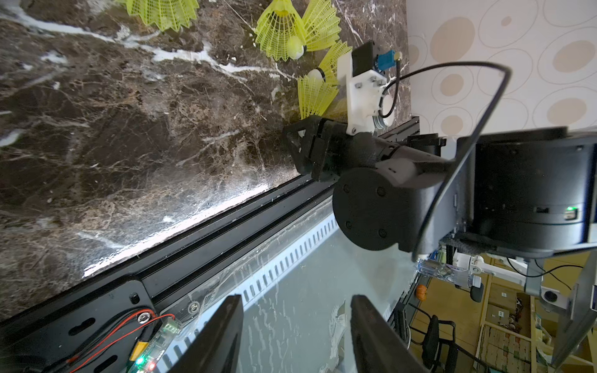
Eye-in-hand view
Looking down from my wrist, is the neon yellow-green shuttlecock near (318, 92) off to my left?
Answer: No.
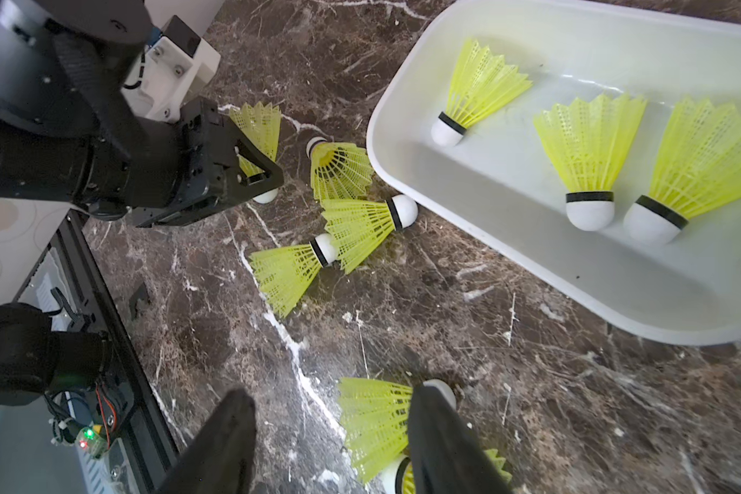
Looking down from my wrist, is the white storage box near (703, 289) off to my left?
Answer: No.
